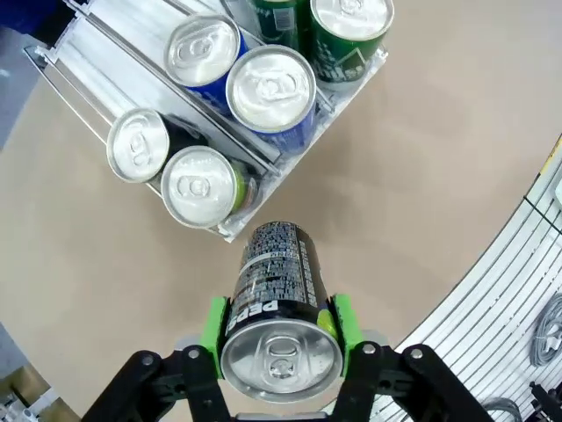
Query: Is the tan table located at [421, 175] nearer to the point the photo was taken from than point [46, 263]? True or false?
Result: true
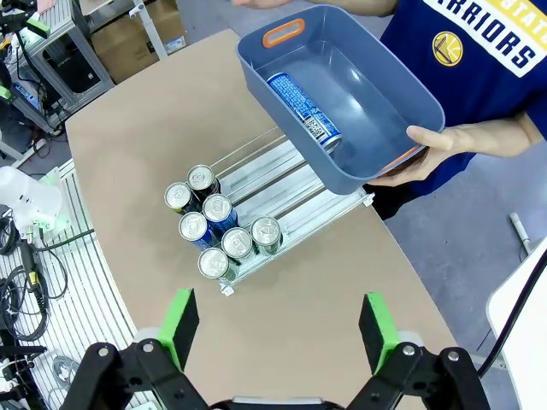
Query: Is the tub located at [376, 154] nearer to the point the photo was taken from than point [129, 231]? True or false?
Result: true
